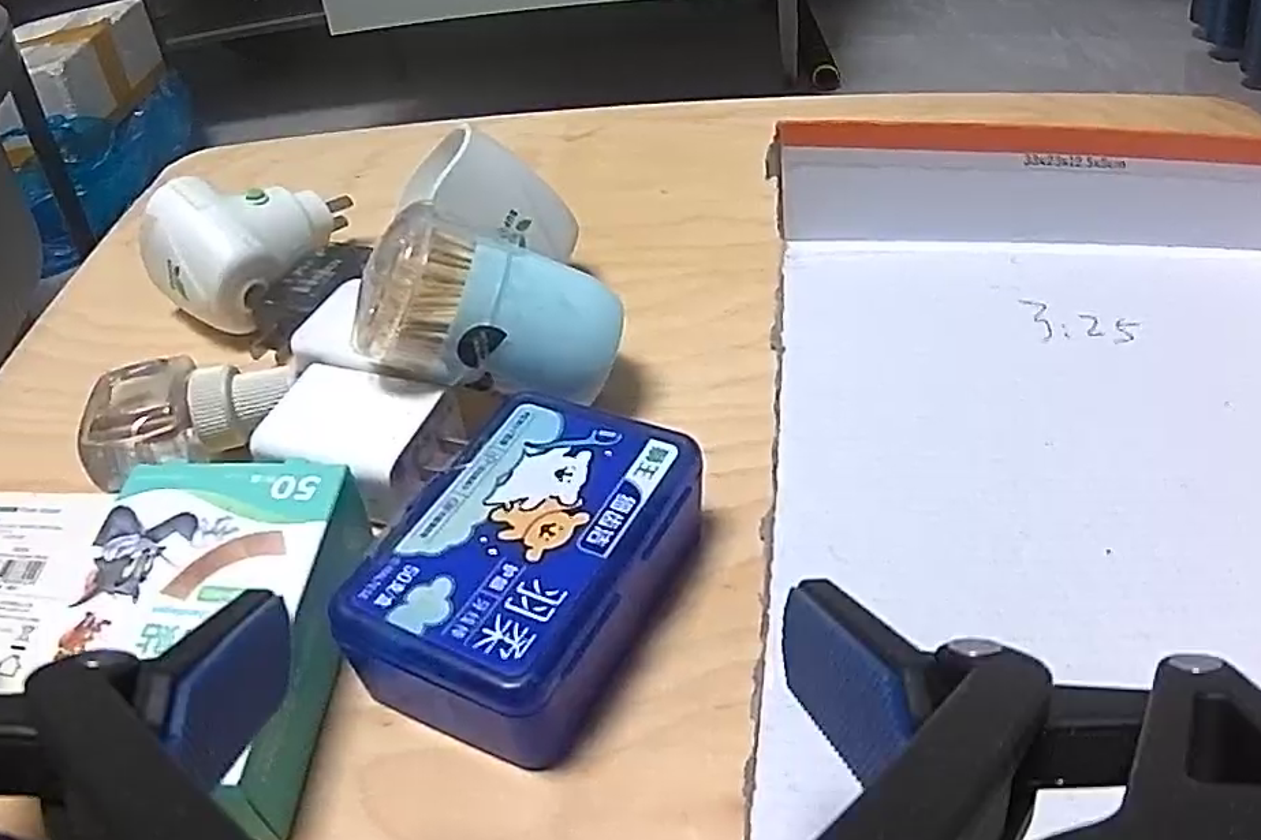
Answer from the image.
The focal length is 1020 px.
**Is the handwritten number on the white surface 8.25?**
No, the handwritten number looks like 3.25.

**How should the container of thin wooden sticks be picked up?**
Grip it gently around its solid body and avoid squeezing the clear lid, so it doesn't pop off and spill the sticks.

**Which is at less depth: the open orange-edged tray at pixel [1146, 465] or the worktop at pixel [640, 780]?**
the worktop

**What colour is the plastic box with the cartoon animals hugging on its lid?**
It is dark blue.

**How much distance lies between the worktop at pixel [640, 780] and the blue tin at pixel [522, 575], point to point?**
54 mm

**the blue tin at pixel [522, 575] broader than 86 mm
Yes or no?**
no

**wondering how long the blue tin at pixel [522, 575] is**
91 mm

